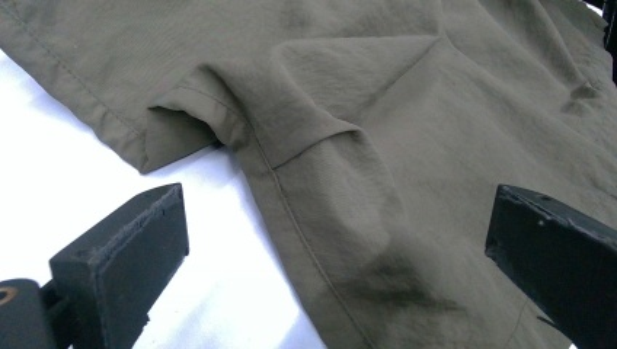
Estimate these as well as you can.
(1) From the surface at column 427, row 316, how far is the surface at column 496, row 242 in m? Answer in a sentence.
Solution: The vector from the surface at column 427, row 316 to the surface at column 496, row 242 has a length of 0.054 m.
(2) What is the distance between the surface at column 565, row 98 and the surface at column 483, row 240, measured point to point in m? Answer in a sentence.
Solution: As the crow flies, the surface at column 565, row 98 to the surface at column 483, row 240 is 0.155 m.
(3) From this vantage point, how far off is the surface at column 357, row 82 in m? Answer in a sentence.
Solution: The surface at column 357, row 82 sits 0.152 m from the camera.
